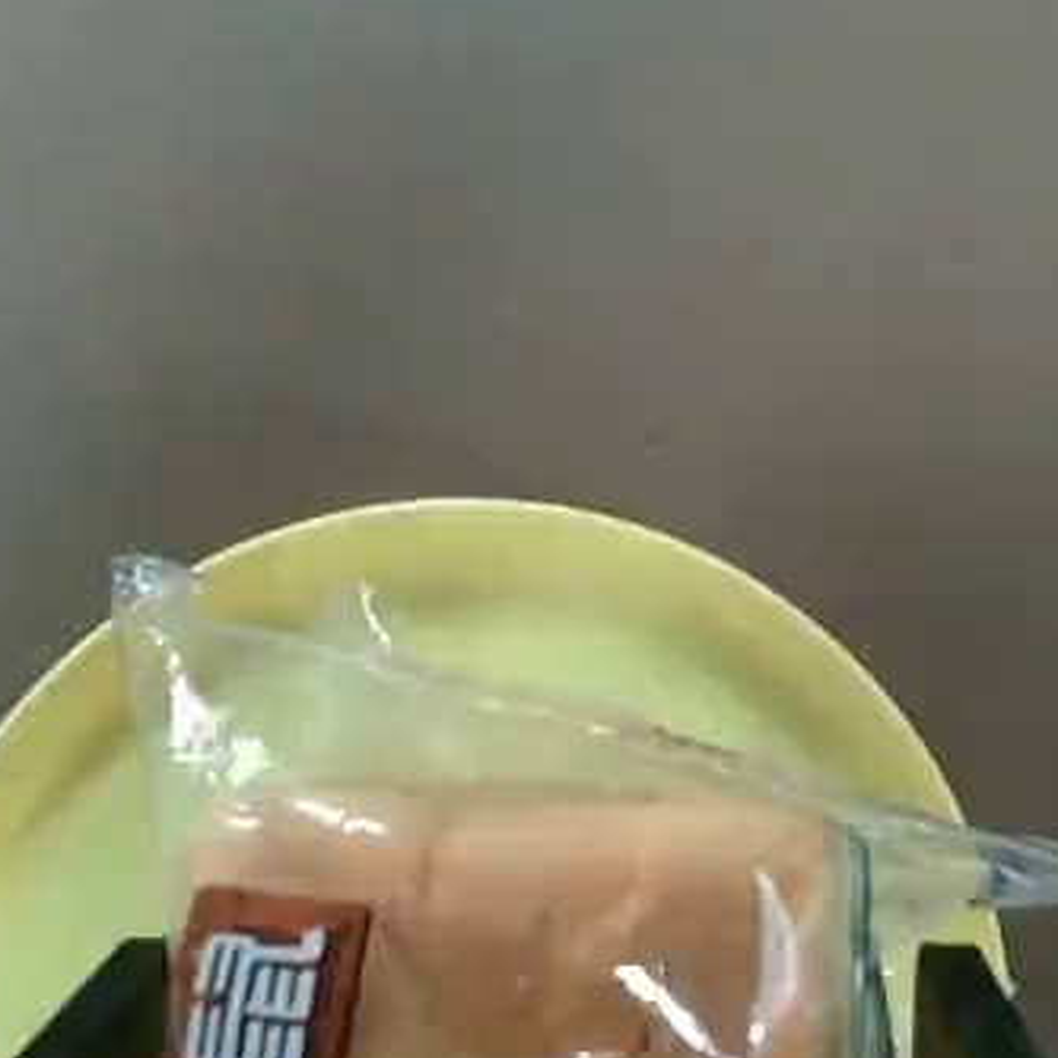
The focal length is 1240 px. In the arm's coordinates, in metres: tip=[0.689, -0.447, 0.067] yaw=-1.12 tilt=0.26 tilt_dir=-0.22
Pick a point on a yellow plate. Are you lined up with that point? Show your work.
Yellow plate: at (560, 598)
Going straight down, the gripper lands at: (559, 960)
Error right in the picture: about 0.006 m
Error up in the picture: about 0.048 m
Picture right, in the arm's axes = (cos(yaw), sin(yaw)) = (cos(-1.12), sin(-1.12)) = (0.436, -0.900)
Picture up, in the arm's axes = (-sin(yaw), cos(yaw)) = (0.900, 0.436)
Move = error right * picture right + error up * picture up = 0.006 * (0.436, -0.900) + 0.048 * (0.900, 0.436) = (0.046, 0.016) m
Target = tip + move = (0.689, -0.447) + (0.046, 0.016) = (0.735, -0.431) m
Distance to move = sqrt(0.046^2 + 0.016^2) = 0.049 m
Lined up (within 0.02 m)? 0.049 >= 0.02, so no
